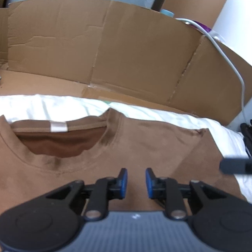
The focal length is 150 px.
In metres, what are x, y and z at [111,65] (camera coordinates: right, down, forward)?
(-0.034, -0.136, 0.306)

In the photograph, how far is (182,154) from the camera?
223 millimetres

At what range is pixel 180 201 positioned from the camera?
65 millimetres

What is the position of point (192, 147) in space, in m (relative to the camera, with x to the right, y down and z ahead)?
(0.119, 0.037, 0.241)

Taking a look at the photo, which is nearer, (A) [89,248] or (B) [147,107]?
(A) [89,248]

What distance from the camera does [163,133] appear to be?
0.24 meters

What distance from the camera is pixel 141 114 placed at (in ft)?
0.89

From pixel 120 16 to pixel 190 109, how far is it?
285mm

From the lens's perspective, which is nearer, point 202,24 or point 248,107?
point 202,24

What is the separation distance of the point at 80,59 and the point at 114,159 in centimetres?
24.5

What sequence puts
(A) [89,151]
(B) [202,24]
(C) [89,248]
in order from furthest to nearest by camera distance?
(B) [202,24] > (A) [89,151] > (C) [89,248]

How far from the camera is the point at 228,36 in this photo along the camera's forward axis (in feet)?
1.13

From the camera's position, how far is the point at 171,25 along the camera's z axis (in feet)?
0.77

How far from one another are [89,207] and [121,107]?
0.735ft

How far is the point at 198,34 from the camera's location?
0.770 ft

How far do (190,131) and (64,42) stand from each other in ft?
1.12

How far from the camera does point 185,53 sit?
267 millimetres

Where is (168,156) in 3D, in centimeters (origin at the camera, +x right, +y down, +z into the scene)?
(6.6, 4.7, 21.5)

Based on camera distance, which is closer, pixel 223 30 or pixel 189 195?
pixel 189 195

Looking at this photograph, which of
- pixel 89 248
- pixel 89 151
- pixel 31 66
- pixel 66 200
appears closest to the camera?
pixel 89 248

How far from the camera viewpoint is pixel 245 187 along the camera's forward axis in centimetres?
21.4

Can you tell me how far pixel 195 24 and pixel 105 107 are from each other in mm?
243

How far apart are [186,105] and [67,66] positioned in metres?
0.31
